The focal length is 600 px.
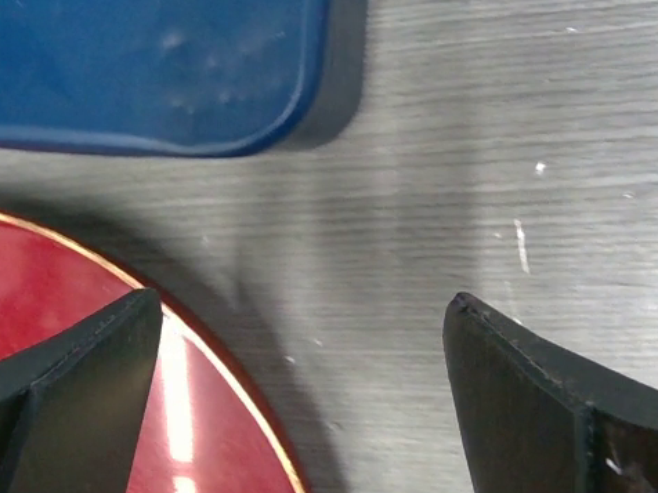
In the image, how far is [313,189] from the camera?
200mm

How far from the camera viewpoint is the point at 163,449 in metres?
0.220

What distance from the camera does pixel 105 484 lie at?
11.3 cm

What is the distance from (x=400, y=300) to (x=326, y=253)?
0.029 meters

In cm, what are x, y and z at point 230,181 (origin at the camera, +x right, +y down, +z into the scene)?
(-3.4, -2.2, 20.5)

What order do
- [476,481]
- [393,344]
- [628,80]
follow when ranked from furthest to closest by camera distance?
[393,344]
[628,80]
[476,481]

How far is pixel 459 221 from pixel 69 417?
0.132m

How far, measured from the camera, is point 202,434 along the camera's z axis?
0.216 metres

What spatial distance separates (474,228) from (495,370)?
8.7 cm

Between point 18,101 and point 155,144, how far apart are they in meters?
0.039

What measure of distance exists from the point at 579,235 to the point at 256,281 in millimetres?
105

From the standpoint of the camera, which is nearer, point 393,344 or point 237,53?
point 237,53

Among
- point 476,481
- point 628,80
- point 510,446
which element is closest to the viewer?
point 510,446

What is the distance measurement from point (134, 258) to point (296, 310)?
0.206ft

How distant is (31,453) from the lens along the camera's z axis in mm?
82

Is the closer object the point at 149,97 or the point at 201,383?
the point at 149,97

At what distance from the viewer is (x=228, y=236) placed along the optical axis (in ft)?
0.681

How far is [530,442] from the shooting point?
0.095m

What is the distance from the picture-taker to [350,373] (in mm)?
205

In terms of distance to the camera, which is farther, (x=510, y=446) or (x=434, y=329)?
(x=434, y=329)

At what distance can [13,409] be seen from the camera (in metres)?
0.078

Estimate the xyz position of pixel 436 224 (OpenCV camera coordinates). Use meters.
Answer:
(0.034, -0.007, 0.193)

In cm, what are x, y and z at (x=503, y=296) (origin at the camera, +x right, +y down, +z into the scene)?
(5.5, 1.6, 19.1)
